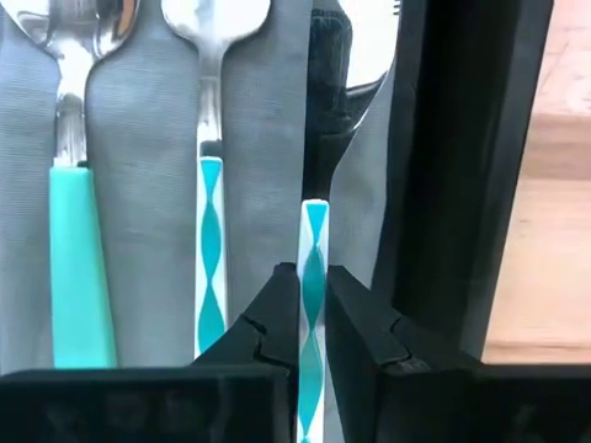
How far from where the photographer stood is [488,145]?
105 mm

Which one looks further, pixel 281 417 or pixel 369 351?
pixel 369 351

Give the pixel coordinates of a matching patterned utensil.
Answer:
(211, 222)

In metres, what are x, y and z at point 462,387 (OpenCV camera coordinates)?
(0.016, 0.016, 0.039)

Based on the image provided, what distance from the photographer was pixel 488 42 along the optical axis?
0.10m

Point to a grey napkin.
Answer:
[142, 185]

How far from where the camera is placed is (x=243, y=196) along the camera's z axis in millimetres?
102

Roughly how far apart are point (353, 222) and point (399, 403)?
0.06m

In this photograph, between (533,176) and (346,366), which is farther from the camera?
(533,176)

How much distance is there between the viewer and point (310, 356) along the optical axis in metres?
0.10

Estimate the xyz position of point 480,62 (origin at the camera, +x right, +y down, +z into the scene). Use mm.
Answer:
(47, -40, 102)

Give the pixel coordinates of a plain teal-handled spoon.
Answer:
(75, 209)

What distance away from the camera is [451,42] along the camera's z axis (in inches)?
4.11

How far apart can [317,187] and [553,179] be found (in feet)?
0.24

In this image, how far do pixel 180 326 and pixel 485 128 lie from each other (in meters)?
0.10

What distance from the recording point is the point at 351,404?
77 millimetres

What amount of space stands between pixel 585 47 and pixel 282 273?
0.10 m

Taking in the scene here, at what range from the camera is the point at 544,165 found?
119mm

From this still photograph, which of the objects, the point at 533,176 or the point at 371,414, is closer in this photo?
the point at 371,414

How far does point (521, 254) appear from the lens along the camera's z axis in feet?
0.42
